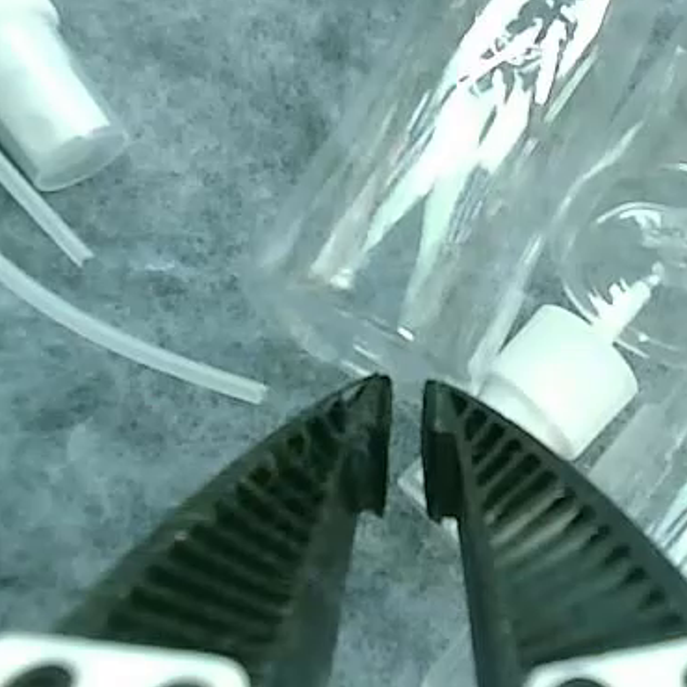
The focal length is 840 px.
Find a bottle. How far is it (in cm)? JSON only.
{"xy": [398, 255], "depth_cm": 15.1}
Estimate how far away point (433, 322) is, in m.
0.149
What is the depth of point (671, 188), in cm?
17.0
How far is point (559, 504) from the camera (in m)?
0.097
